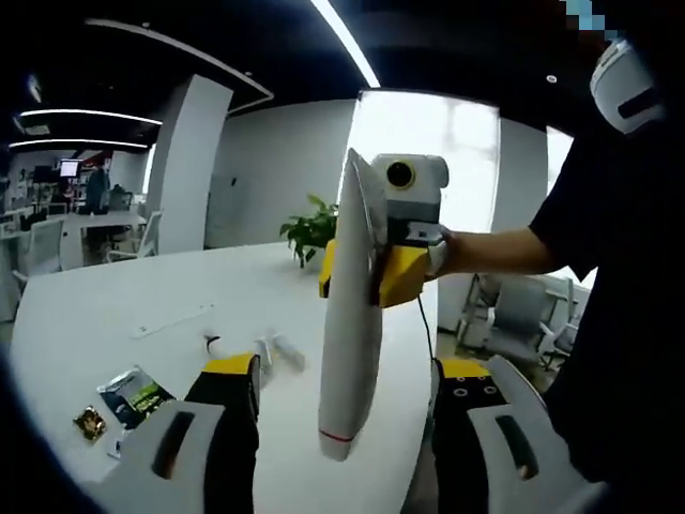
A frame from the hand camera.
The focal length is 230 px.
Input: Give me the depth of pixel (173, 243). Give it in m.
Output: ~2.278 m
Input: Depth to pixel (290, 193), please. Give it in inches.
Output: ~111.4 in
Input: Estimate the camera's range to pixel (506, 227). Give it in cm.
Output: ~197.6 cm
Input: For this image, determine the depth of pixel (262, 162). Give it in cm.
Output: ~294.3 cm
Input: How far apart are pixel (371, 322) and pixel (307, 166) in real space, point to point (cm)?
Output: ~292.2 cm
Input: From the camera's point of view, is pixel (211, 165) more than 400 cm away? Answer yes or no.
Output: no
